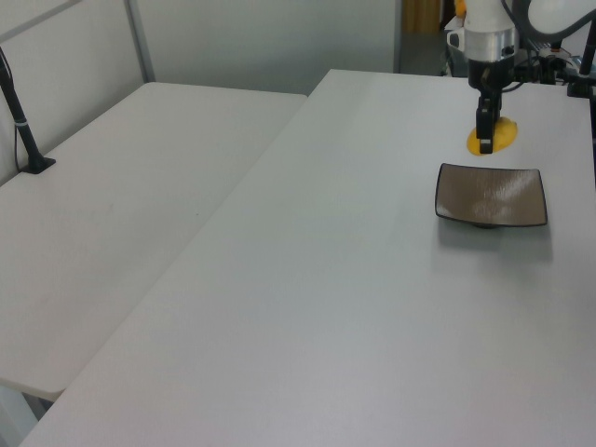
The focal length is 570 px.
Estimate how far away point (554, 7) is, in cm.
77.7
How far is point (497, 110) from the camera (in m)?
0.998
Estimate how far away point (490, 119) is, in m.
0.971
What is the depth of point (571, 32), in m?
0.805
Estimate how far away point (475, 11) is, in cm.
90.3
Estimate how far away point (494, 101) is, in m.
0.983
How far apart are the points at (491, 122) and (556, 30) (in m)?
0.205
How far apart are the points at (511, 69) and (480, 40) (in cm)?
8.5
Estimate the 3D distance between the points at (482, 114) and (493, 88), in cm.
4.7
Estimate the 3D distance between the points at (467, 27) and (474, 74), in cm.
8.2
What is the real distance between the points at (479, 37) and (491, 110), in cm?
12.2
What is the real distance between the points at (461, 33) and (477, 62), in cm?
5.7
